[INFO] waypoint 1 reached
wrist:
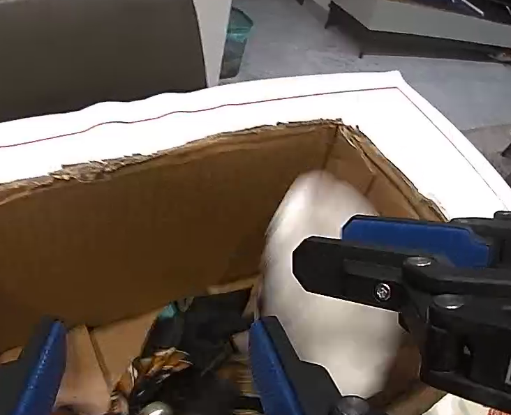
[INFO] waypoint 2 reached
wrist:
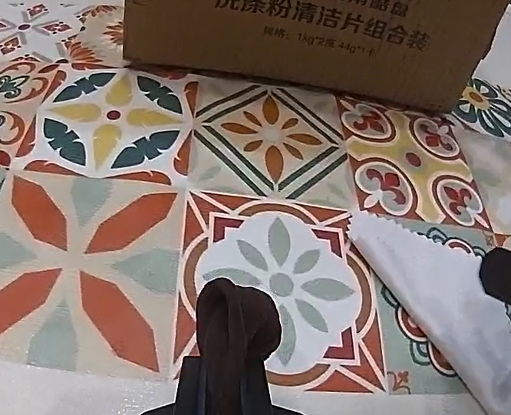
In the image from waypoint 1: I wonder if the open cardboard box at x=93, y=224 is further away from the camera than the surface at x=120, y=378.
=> no
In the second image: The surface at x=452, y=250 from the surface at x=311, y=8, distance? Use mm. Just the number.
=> 156
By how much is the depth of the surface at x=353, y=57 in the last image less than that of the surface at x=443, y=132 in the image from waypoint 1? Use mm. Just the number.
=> 271
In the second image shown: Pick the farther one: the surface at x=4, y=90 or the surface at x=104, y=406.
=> surface at x=4, y=90
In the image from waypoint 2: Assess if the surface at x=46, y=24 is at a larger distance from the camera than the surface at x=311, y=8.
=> yes
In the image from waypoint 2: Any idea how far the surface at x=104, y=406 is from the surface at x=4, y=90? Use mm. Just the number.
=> 203
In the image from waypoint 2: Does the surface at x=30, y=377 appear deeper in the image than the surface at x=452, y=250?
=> no
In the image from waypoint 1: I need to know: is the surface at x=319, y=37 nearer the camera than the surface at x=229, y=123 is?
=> no
